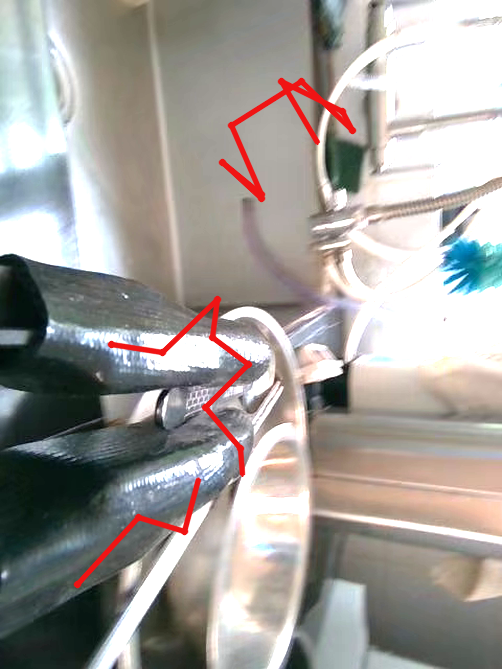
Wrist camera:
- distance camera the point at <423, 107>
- 51.6cm.
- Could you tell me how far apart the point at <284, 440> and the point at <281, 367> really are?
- 4.9cm.
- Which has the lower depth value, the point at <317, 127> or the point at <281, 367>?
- The point at <281, 367>.
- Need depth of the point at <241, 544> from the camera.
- 23.6cm.
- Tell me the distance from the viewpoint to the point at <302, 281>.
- 54.9cm.
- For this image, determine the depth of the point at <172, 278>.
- 60.7cm.
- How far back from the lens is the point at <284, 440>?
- 22.0cm.
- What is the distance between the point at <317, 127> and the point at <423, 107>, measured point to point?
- 13.3cm.
